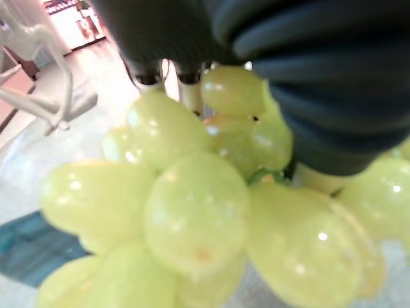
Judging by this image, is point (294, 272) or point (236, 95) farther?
point (236, 95)

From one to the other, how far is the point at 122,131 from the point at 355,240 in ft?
0.296

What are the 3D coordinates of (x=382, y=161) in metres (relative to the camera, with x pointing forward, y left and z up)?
(0.078, -0.067, 0.002)

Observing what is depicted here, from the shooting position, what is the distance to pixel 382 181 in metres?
0.075

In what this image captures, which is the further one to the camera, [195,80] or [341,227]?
[195,80]

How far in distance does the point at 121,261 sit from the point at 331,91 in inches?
3.02

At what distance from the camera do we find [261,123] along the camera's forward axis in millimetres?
80

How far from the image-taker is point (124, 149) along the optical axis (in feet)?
0.254

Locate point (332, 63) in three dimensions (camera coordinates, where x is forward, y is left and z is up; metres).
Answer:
(0.049, -0.030, 0.025)

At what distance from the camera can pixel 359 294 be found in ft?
0.196

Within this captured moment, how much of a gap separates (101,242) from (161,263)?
0.023 m

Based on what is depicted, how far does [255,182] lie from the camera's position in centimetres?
8.2

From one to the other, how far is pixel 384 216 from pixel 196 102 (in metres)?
0.095

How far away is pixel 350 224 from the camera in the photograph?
2.52 inches

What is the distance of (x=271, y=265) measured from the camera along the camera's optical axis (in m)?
0.065

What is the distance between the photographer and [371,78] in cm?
4.7

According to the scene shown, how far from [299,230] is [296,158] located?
23mm

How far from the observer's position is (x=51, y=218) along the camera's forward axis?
6.5cm

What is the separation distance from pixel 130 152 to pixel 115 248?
0.034m

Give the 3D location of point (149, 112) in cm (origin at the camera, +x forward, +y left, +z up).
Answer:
(7.1, 2.1, 1.9)
